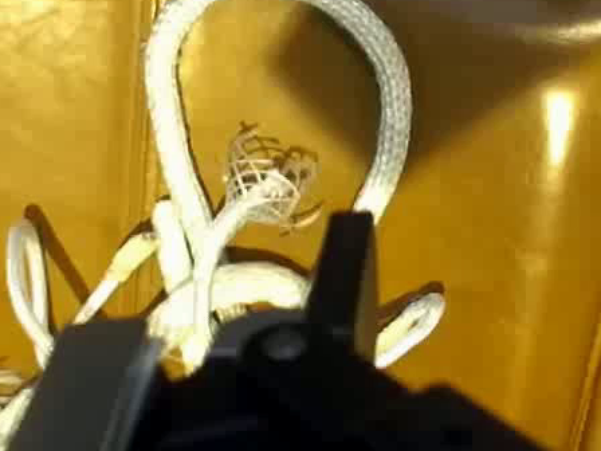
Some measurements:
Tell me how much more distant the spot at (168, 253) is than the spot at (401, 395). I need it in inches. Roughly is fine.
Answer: 14
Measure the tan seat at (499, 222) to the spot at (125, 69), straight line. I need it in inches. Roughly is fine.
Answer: 7
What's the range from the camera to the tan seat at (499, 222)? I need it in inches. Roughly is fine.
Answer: 17
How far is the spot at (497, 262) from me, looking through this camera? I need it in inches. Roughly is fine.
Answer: 18
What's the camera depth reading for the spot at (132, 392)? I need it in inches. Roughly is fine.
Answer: 4
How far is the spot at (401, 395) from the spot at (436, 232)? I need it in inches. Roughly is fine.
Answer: 14
